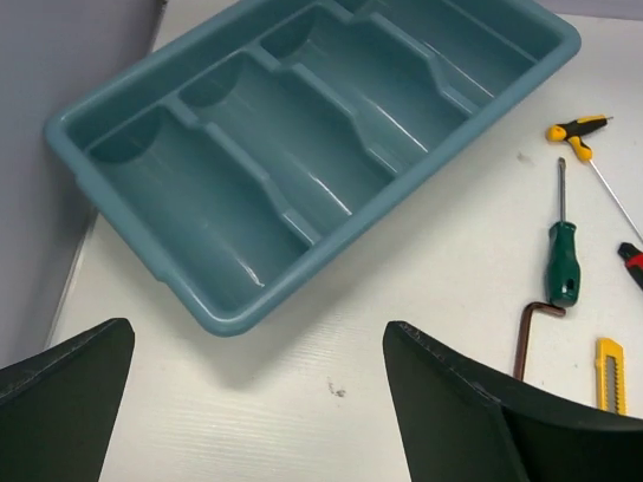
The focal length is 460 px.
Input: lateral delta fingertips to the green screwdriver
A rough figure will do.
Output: 11 inches right
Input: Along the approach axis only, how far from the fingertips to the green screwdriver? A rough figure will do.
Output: 8 inches
